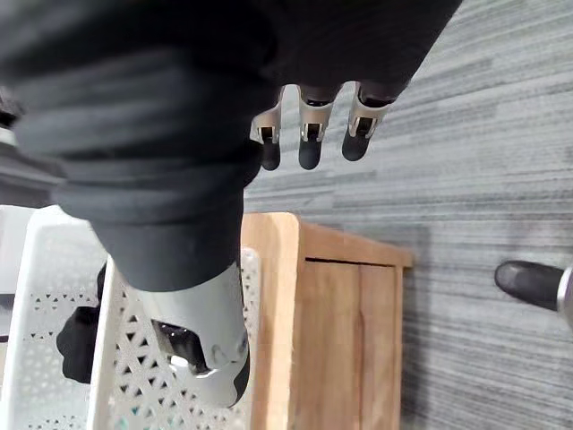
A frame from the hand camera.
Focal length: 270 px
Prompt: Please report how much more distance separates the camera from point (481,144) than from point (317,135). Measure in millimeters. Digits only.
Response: 359

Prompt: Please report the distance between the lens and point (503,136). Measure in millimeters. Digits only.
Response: 513

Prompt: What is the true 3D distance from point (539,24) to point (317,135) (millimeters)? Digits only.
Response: 667

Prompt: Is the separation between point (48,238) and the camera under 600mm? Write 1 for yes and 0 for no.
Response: 1

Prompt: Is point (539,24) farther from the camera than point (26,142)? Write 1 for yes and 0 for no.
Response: 1

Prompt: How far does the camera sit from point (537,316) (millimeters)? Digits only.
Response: 446

